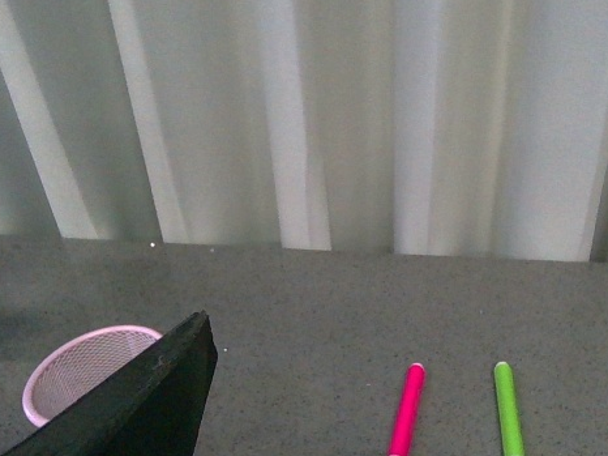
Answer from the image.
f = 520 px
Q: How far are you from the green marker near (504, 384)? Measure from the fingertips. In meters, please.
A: Roughly 0.381 m.
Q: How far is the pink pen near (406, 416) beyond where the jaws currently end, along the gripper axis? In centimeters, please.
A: Roughly 20.4 cm.
